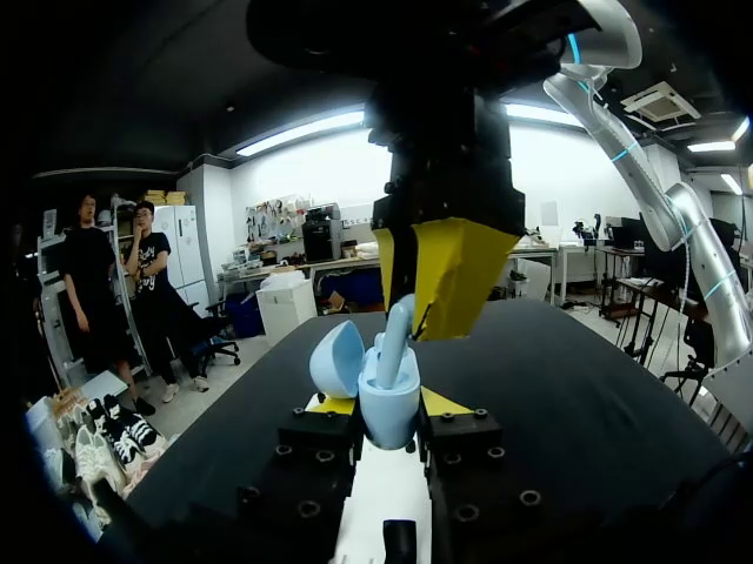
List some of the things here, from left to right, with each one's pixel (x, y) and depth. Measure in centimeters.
white cabinet: [187, 248], 240.8 cm
white sneaker: [200, 383], 155.1 cm
black office chair: [215, 341], 217.9 cm
blue plastic bin: [246, 319], 263.7 cm
white cabinet: [281, 310], 213.0 cm
black 3D printer: [322, 226], 260.3 cm

